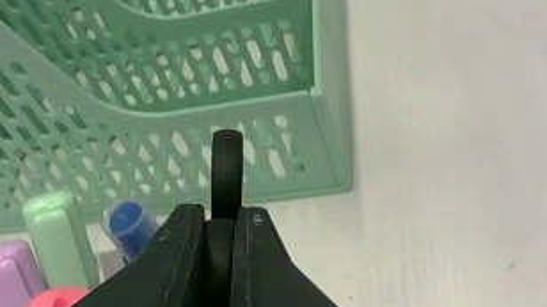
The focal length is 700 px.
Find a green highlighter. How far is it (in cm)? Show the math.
Location: (54, 220)
Edge pixels: (35, 251), (86, 235)
Apparent size = √((86 − 35)² + (251 − 235)²) = 53 px
True size ≈ 2.2 cm
Distance from the camera = focal length × true size / apparent size = 700 × 2.2 / 53 = 29.1 cm
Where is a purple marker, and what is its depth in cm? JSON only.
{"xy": [6, 265], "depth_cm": 28.4}
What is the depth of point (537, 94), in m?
0.417
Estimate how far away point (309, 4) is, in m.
0.408
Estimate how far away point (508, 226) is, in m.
0.370
